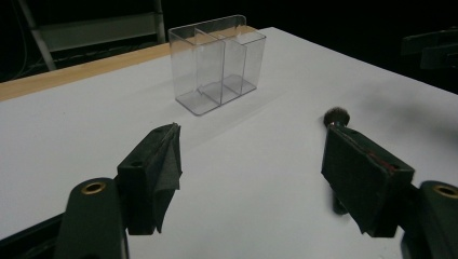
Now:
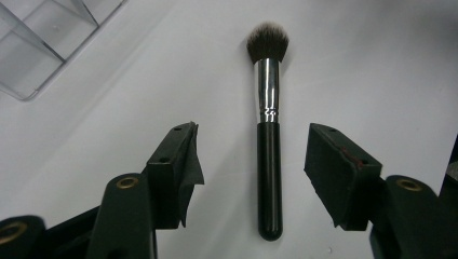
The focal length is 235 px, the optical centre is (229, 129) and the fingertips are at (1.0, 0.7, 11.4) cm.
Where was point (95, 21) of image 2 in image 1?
[240, 92]
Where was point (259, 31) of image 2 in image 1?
[333, 109]
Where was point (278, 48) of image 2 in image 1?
[344, 118]
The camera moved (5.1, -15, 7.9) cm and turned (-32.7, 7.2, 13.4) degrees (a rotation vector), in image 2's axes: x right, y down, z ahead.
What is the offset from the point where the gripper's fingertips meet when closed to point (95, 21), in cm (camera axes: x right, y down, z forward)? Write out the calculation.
Match in image 1: (240, 92)
Lens distortion: small
Corrected for the turn = (240, 92) rotated by (32.7, -7.2, -13.4) degrees = (177, -77)
Disparity in y = -77 - 21 = -98 px
Pixels from centre = -77 - 129 = -206 px
Depth = (focal length * move down - pixels from centre * move ahead) / disparity = (235 * (-15) - (-206) * 7.9) / (-98) = (-3525 - (-1627.4)) / (-98) = -1897.6 / (-98) = 19.4 cm
Right of the camera ≈ -11.2 cm
Down from the camera ≈ -9.0 cm
Offset = (right, down, depth) - fingertips = (-11.2, -9.0, 19.4) - (1.0, 0.7, 11.4) = (-12.2, -9.7, 8.0) cm
Between the fingers? no
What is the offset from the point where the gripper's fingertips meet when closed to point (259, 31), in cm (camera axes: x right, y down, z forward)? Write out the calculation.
Match in image 1: (333, 109)
Lens distortion: small
Corrected for the turn = (333, 109) rotated by (32.7, -7.2, -13.4) degrees = (296, -74)
Disparity in y = -74 - 31 = -105 px
Pixels from centre = -74 - 129 = -203 px
Depth = (focal length * move down - pixels from centre * move ahead) / disparity = (235 * (-15) - (-203) * 7.9) / (-105) = (-3525 - (-1603.7)) / (-105) = -1921.3 / (-105) = 18.3 cm
Right of the camera = (x - centre x) * depth / focal length = (259 - 229) * 18.3 / 235 = 2.3 cm
Down from the camera = (y - centre y) * depth / focal length = (31 - 129) * 18.3 / 235 = -7.6 cm
Offset = (right, down, depth) - fingertips = (2.3, -7.6, 18.3) - (1.0, 0.7, 11.4) = (1.3, -8.3, 6.9) cm
Between the fingers? no
